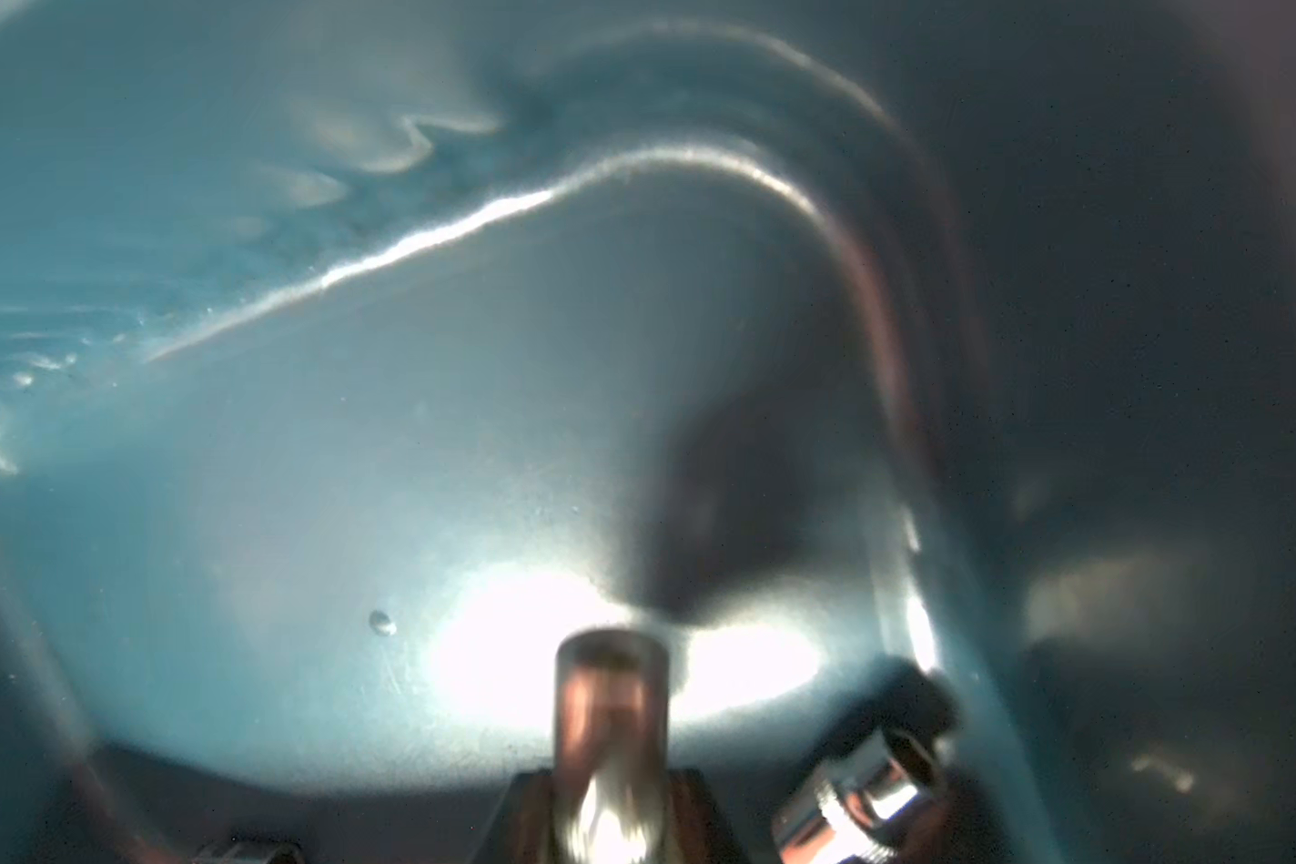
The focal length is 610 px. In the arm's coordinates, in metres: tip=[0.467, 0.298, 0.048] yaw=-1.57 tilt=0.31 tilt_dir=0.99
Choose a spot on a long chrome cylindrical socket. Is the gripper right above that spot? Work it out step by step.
Long chrome cylindrical socket: at (612, 665)
Where the gripper would land: (601, 808)
Offset right in the image ~ 0.002 m
Offset up in the image ~ 0.027 m
Image right, in the arm's axes = (cos(yaw), sin(yaw)) = (cos(-1.57), sin(-1.57)) = (0.001, -1.000)
Image up, in the arm's axes = (-sin(yaw), cos(yaw)) = (1.000, 0.001)
Move = offset right * image right + offset up * image up = 0.002 * (0.001, -1.000) + 0.027 * (1.000, 0.001) = (0.027, -0.002) m
New position = tip + move = (0.467, 0.298) + (0.027, -0.002) = (0.494, 0.296) m
Length of the move = sqrt(0.027**2 + (-0.002)**2) = 0.027 m
Lined up (within 0.02 m)? 0.027 >= 0.02, so no
